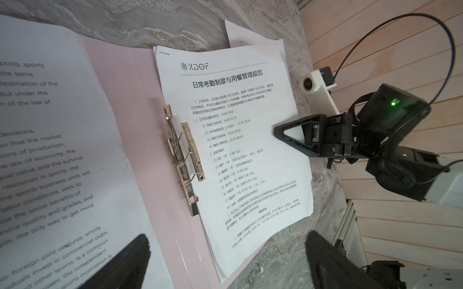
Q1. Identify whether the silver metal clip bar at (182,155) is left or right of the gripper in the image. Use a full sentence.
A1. Horizontally, the silver metal clip bar at (182,155) is offset from the gripper to the left.

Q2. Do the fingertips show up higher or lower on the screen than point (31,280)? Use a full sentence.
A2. In the picture, the fingertips appear higher than point (31,280).

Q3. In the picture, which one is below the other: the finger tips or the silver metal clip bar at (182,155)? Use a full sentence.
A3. The finger tips appear below the silver metal clip bar at (182,155) in the picture.

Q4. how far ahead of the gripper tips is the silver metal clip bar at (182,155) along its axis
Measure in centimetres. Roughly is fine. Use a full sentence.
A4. The forward offset of the silver metal clip bar at (182,155) from the gripper's fingertips along the gripper's axis is 11 centimetres.

